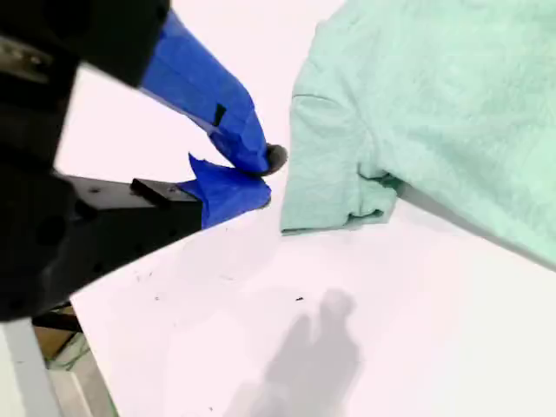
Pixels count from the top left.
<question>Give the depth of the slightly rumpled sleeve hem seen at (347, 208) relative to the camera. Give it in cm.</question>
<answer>19.2</answer>
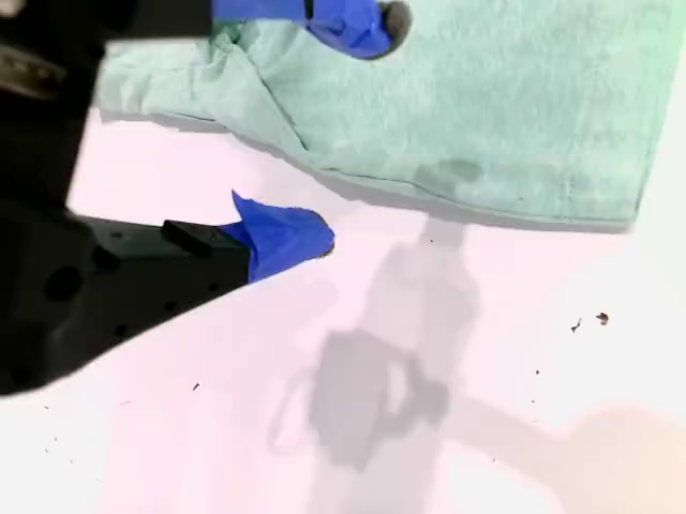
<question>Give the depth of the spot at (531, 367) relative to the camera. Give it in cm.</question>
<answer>13.6</answer>
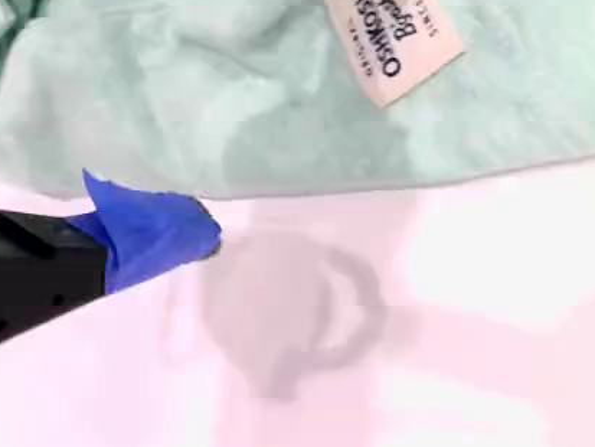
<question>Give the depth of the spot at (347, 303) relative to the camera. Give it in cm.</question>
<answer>14.6</answer>
